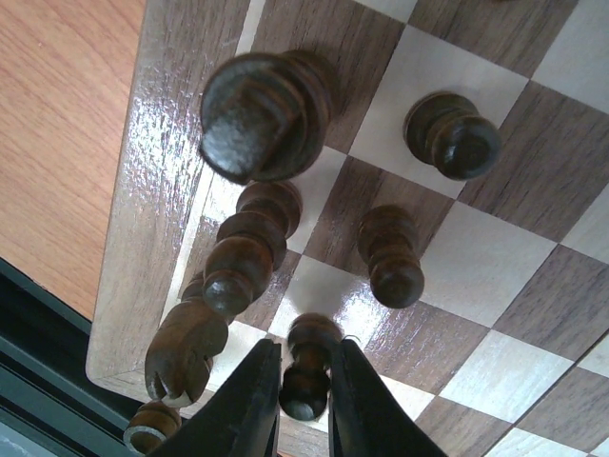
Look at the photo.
(1) What's the z-distance of the spot at (236, 271) from the camera in centimeters? Digits only.
Solution: 6.3
(2) does the spot at (272, 91) exceed 5.8cm in distance from the camera
Solution: no
(3) From where the camera stands, is the spot at (154, 327) or the spot at (383, 132) closer?
Solution: spot at (383, 132)
(4) what depth is the spot at (271, 365) at
Answer in centimeters. Digits only.
Solution: 7.9
(5) Let me know how far beyond the spot at (320, 114) the spot at (103, 411) sits along the viewing direction. Answer in centimeters. Digits only.
Solution: 13.5
(6) Q: distance between the spot at (272, 91) and the spot at (320, 114) in centimeters? Digits only.
Solution: 0.9
